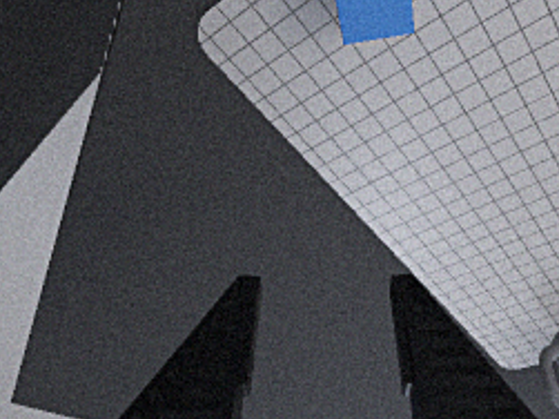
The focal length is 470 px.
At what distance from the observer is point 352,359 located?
1.549 ft

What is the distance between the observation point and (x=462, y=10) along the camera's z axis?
0.724 feet

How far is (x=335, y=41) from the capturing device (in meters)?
0.241

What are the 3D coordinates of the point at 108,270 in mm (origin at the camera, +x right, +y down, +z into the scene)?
(-138, 48, 409)

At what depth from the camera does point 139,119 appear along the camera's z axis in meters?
0.295

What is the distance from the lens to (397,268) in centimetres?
36.9

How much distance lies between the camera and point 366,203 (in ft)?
1.055

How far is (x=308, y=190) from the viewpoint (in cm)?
32.1

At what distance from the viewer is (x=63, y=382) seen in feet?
1.843

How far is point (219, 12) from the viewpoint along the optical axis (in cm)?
23.8
